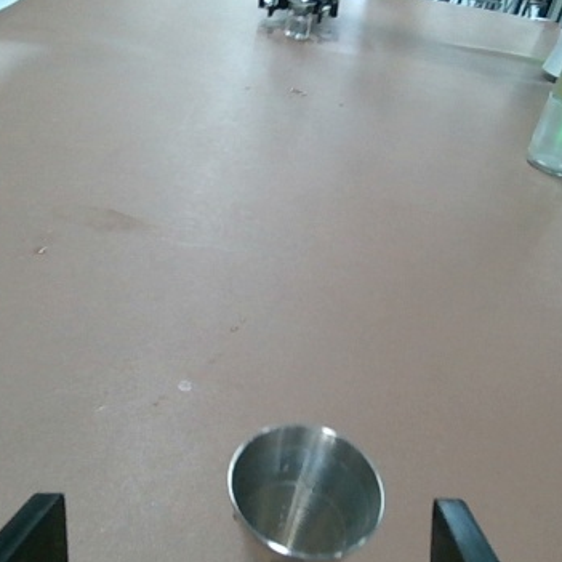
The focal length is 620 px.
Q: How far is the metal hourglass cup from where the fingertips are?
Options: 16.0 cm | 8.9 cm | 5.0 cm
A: 5.0 cm
